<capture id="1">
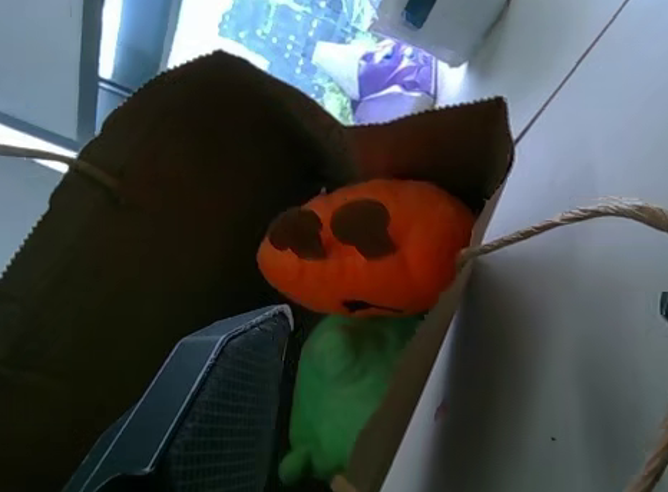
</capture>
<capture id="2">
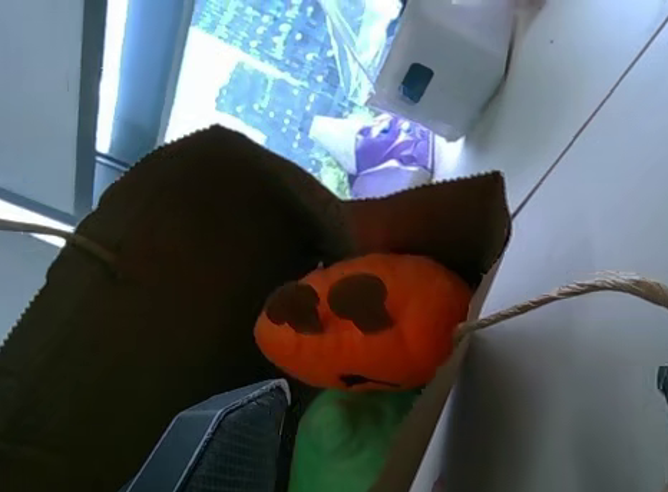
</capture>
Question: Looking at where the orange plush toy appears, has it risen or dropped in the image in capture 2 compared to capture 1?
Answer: dropped

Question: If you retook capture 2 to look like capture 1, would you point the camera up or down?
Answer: down

